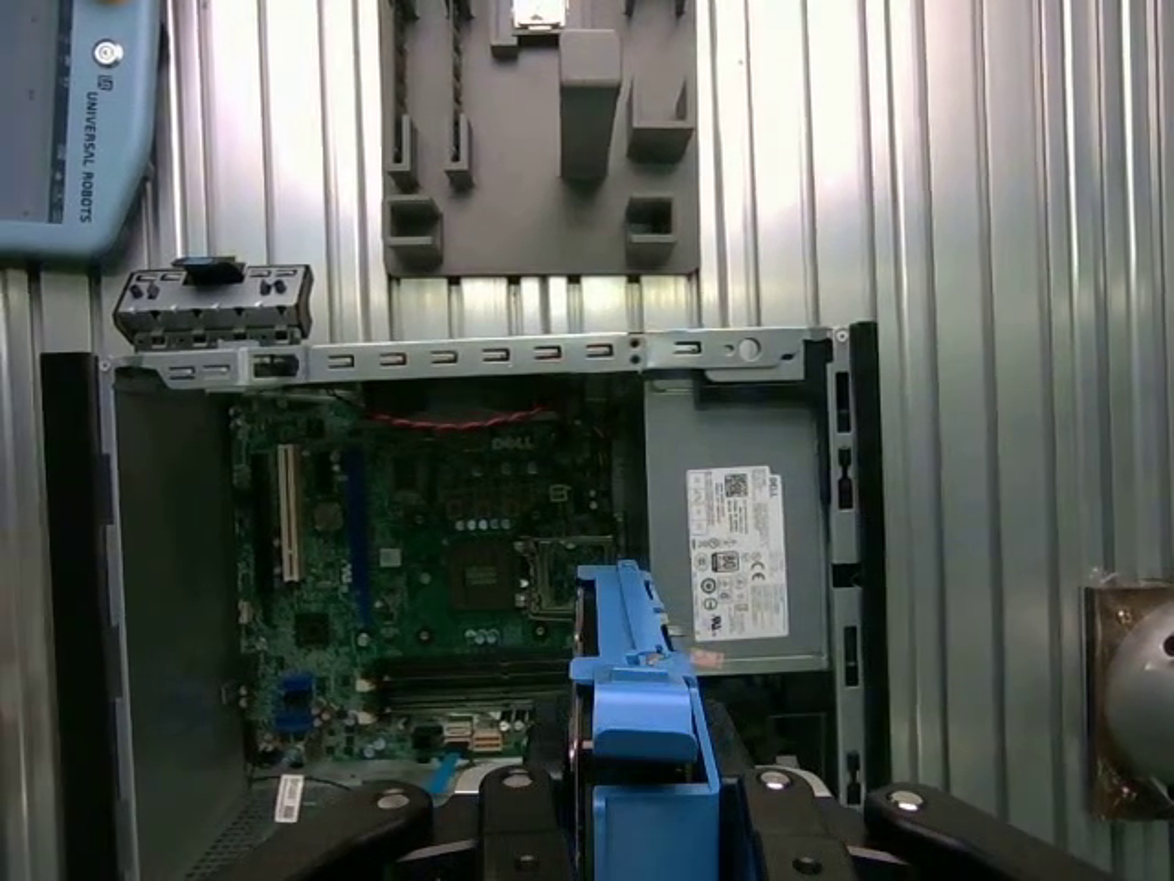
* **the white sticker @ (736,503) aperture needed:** 0.042 m.
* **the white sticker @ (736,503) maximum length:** 0.077 m.
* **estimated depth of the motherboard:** 0.466 m.
